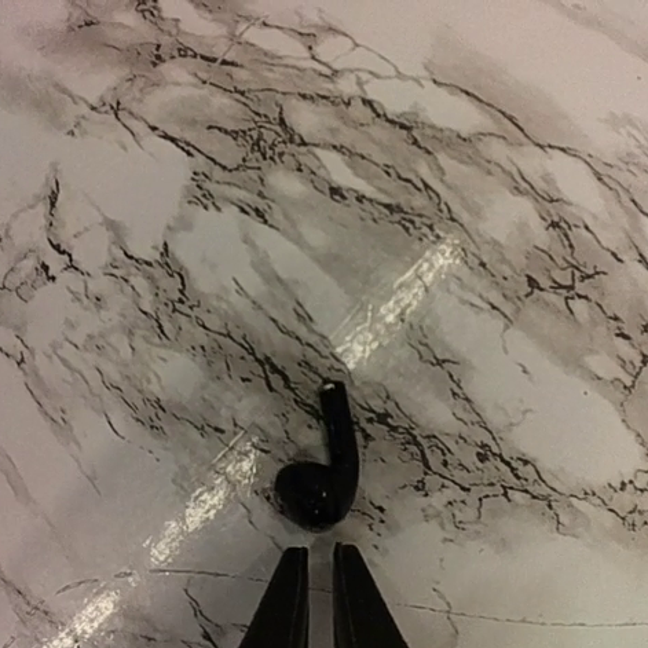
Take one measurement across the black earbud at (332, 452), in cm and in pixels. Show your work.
Real span ≈ 2.8 cm
Endpoints: (298, 523), (352, 414)
Span in pixels = √((352 − 298)² + (523 − 414)²) = 122 px
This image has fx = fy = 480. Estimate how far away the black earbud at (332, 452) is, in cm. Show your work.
Distance = focal length × real span / span in pixels = 480 × 2.8 / 122 = 11.0 cm
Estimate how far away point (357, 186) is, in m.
0.114
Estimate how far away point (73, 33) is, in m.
0.120
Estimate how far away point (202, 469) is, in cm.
10.4
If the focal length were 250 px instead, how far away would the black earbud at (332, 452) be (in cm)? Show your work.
Distance = focal length × real span / span in pixels = 250 × 2.8 / 122 = 5.7 cm
